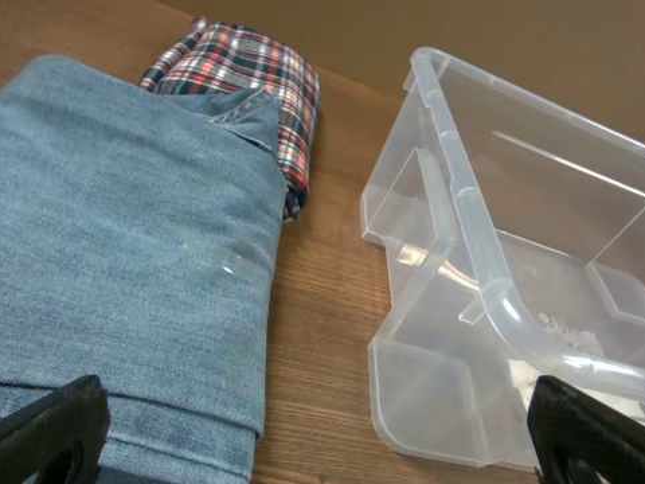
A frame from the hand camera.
### As seen in the photo, which lies farther from the camera: the jeans at 93,269 or the plaid cloth at 249,81?
the plaid cloth

### Determine whether the point at 249,261 is located at a distance greater than 50 cm from the camera.
no

### what is distance of the point at 225,284 to the camera
I need it in centimetres. Round it.
23 cm

